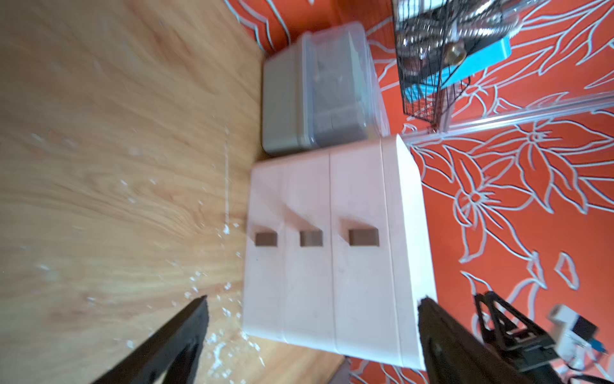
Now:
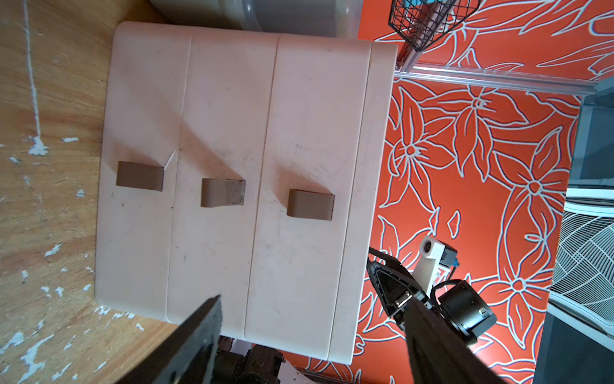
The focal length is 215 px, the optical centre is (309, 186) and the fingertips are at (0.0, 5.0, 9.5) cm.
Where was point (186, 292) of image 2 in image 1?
[295, 313]
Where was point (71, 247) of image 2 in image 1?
[233, 286]
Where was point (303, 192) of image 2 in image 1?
[357, 229]
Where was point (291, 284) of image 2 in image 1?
[361, 297]
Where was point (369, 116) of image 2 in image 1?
[389, 177]
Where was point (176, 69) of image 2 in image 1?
[280, 179]
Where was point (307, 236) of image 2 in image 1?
[366, 259]
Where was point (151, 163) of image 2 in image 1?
[270, 231]
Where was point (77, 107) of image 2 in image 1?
[238, 208]
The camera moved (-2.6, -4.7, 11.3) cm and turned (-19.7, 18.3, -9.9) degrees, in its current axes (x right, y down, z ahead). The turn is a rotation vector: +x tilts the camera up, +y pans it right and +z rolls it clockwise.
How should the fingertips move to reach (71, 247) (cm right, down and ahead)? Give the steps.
Same point in image 1: (233, 286)
Lens distortion: small
With the camera's turn undone = (233, 286) rotated by (19.7, -18.3, 9.9) degrees = (142, 194)
Disparity in x = 142 - 71 = 71 px
Pixels from centre = 142 - 309 = -167 px
Depth = (focal length * move right - pixels from centre * move ahead) / disparity = (215 * (-2.6) - (-167) * 11.3) / 71 = (-559 - (-1887.1)) / 71 = 1328.1 / 71 = 18.7 cm
Right of the camera: about -20.8 cm
Down from the camera: about 5.0 cm
Offset = (right, down, depth) - fingertips = (-20.8, 5.0, 18.7) - (0.0, 5.0, 9.5) = (-20.8, 0.0, 9.2) cm
Between the fingers? no
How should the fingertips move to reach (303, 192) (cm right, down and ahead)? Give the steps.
Same point in image 1: (357, 229)
Lens distortion: small
With the camera's turn undone = (357, 229) rotated by (19.7, -18.3, 9.9) degrees = (286, 155)
Disparity in y = 155 - 192 = -37 px
Pixels from centre = 155 - 186 = -31 px
Depth = (focal length * move down - pixels from centre * move ahead) / disparity = (215 * (-4.7) - (-31) * 11.3) / (-37) = (-1010.5 - (-350.3)) / (-37) = -660.2 / (-37) = 17.8 cm
Right of the camera = (x - centre x) * depth / focal length = (303 - 309) * 17.8 / 215 = -0.5 cm
Down from the camera = (y - centre y) * depth / focal length = (192 - 186) * 17.8 / 215 = 0.5 cm
Offset = (right, down, depth) - fingertips = (-0.5, 0.5, 17.8) - (0.0, 5.0, 9.5) = (-0.5, -4.5, 8.3) cm
Between the fingers? no
